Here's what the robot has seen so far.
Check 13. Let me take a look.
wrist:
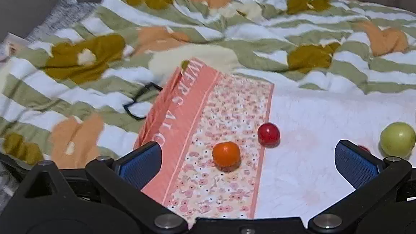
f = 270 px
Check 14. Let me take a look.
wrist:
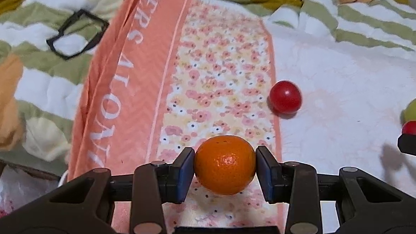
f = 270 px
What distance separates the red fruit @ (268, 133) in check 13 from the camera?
The red fruit @ (268, 133) in check 13 sits about 377 mm away.
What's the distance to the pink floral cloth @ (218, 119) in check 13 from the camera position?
Roughly 427 mm.
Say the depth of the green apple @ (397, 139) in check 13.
Maybe 329 mm.
